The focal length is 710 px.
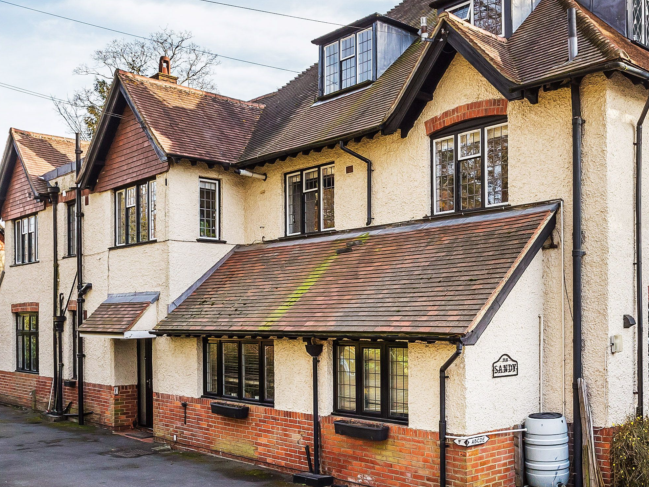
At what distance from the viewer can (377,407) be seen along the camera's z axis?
11467 millimetres

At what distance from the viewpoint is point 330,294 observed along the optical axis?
41.9 feet

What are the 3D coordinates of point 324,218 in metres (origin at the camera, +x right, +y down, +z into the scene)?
(0.07, -0.52, 15.52)

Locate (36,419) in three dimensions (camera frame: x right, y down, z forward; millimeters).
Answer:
(-7828, 4890, 20646)

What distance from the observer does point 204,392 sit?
15.5 m

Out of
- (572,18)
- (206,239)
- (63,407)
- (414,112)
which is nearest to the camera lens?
(572,18)

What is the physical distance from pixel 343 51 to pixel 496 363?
981 centimetres

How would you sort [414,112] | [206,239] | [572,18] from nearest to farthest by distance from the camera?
[572,18] < [414,112] < [206,239]

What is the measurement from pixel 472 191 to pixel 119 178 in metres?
9.93

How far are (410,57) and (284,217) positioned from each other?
14.8ft

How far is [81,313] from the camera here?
780 inches

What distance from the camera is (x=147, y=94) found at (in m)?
18.4

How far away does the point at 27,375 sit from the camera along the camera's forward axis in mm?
23101

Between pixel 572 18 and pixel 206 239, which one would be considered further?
pixel 206 239

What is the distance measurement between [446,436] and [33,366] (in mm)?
17087

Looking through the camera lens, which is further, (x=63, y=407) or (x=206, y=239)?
(x=63, y=407)

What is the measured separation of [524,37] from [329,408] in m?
7.38

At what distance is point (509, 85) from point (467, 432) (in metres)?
5.37

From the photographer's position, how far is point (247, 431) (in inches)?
557

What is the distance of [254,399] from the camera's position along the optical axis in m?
14.2

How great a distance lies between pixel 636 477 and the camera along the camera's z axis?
947 cm

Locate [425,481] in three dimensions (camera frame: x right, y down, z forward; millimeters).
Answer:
(1515, 3524, 10248)

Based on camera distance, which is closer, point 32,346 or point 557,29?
point 557,29
